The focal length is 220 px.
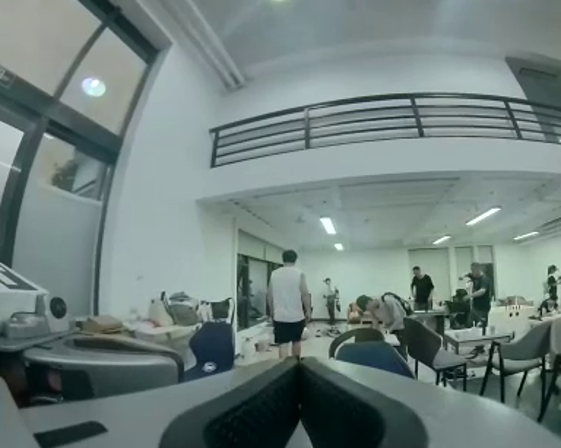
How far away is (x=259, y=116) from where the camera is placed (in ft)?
13.696

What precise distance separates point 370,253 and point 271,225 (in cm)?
368.8

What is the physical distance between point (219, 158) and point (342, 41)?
3618mm

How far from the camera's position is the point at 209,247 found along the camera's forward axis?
431.0cm

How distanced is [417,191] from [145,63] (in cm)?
589.8

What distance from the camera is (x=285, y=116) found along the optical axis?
4.028m

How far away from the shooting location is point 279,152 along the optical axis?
383.5cm

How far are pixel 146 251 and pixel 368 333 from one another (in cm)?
321.7

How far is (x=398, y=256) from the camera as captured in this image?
7022mm

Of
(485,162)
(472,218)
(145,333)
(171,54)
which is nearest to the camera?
(145,333)

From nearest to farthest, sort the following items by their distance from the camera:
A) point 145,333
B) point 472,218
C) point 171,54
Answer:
point 145,333 < point 171,54 < point 472,218

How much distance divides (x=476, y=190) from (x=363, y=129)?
2.815 meters

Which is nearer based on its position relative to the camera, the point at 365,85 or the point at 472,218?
the point at 365,85

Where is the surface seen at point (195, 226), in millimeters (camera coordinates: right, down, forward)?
(-1588, 41, 3987)

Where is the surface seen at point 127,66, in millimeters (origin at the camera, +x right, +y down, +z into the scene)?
(-2731, -2832, 3104)

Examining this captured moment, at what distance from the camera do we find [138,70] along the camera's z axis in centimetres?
331.5

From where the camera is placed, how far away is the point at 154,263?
10.094ft

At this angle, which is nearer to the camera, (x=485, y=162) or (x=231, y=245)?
(x=485, y=162)

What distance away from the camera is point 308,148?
3.669 meters

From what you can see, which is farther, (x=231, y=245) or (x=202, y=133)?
(x=231, y=245)

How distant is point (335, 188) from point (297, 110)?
1656 millimetres

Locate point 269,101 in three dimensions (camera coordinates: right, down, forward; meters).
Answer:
(-0.259, -2.624, 4.439)

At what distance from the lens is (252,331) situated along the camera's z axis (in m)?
5.510
